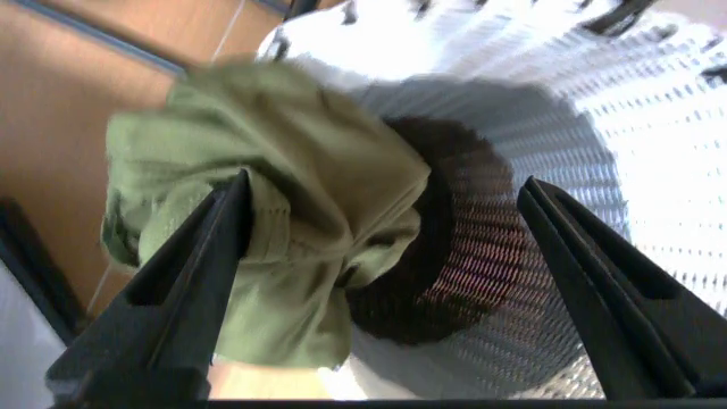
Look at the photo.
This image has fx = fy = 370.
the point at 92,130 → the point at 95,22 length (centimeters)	14.3
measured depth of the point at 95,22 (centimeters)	48.3
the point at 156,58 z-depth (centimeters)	50.5
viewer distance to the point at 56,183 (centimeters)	47.6
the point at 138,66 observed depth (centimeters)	50.0
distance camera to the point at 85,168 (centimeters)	48.7
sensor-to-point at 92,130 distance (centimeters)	48.7
